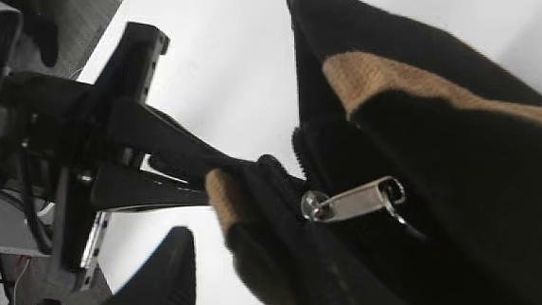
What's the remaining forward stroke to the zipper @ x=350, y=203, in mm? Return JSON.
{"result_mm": 13}
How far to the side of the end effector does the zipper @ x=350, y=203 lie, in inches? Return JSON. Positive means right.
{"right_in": 1}
